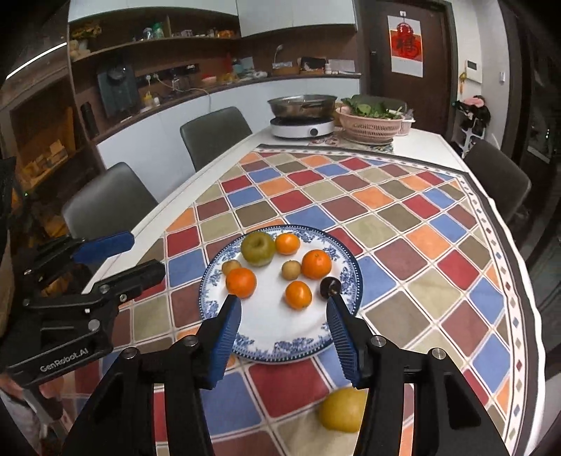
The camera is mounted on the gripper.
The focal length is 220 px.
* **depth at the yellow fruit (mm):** 130
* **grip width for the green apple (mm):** 48
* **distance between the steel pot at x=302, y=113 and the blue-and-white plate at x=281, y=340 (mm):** 686
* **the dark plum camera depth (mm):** 244
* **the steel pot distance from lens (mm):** 637
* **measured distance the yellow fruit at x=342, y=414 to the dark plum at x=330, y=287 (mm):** 144
